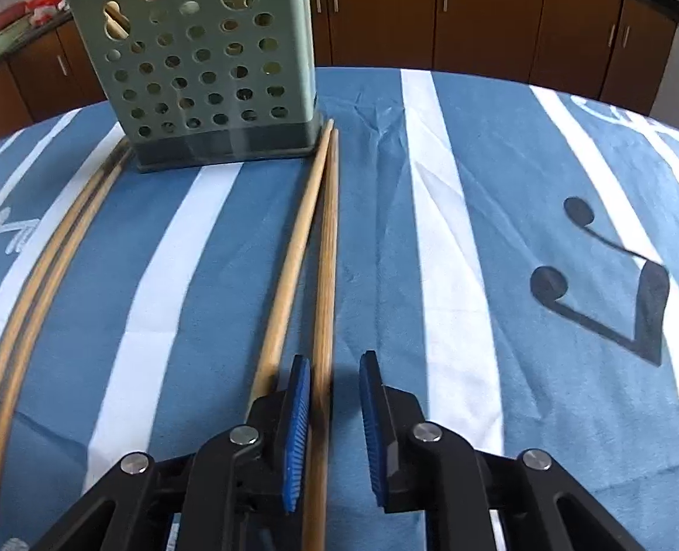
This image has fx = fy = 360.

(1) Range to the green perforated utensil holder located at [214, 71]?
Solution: 0.165 m
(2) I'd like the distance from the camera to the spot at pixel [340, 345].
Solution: 0.138 m
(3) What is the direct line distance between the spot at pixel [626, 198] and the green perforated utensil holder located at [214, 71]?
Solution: 0.274 m
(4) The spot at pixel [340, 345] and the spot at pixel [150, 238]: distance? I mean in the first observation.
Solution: 0.122 m
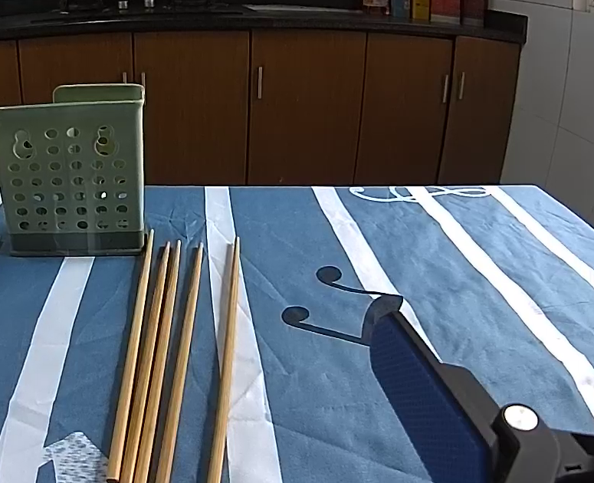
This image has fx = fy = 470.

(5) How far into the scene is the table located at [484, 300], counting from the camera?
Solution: 0.403 m
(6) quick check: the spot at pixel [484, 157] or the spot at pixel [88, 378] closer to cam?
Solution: the spot at pixel [88, 378]
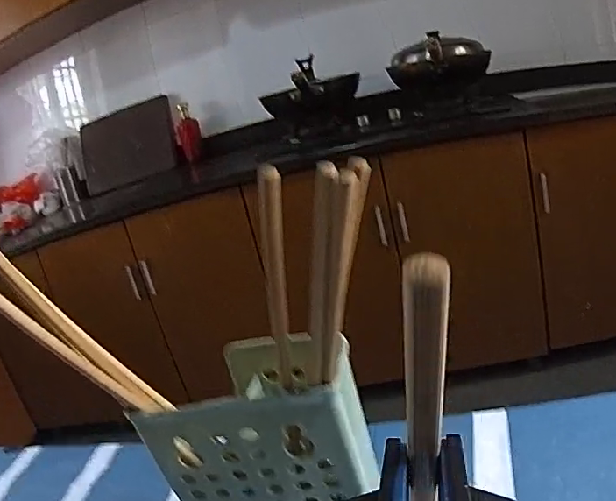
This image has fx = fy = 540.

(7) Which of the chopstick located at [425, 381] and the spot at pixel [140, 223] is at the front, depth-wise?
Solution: the chopstick located at [425, 381]
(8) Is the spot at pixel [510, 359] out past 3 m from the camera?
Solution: no
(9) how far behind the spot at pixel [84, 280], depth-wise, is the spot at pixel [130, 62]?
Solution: 0.366 m
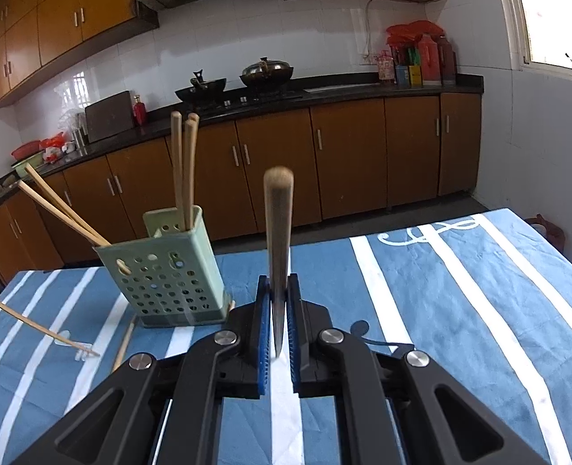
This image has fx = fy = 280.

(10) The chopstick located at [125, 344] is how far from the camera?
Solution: 0.307 m
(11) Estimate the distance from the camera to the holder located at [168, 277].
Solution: 0.293 m
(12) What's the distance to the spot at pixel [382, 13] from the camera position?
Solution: 1.447 m
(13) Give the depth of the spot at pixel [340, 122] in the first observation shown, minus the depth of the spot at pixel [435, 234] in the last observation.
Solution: -0.199 m
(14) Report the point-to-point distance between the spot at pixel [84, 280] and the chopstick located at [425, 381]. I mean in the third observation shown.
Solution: 1.702 m
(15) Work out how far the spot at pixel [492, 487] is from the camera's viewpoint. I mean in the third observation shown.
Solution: 0.343 m
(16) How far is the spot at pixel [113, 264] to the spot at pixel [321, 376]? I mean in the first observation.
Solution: 0.131 m
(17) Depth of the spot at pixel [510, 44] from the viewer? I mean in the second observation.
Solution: 1.706 m
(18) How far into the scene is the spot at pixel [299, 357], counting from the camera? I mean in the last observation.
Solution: 0.077 m
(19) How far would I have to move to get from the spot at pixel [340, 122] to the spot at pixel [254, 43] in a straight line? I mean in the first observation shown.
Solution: 0.094 m
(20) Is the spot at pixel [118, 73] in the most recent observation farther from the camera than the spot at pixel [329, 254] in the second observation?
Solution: yes
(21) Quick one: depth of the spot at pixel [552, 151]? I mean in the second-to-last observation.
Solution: 1.281 m
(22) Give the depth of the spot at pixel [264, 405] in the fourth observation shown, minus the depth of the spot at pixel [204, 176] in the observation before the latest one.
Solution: -1.314 m
